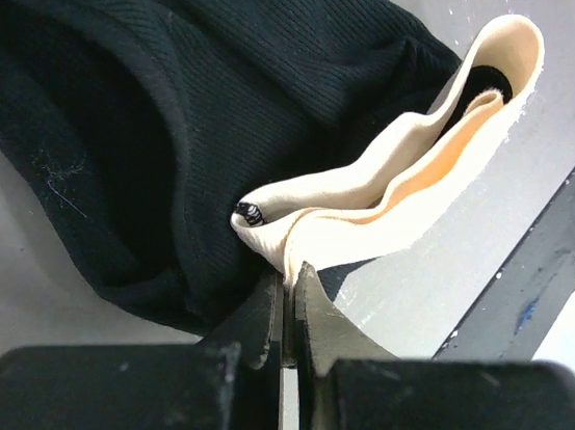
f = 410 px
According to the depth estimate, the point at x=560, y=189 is 30.4 cm from the camera.
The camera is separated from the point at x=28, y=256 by 10.5 cm.
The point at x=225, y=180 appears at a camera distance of 12.2 cm.
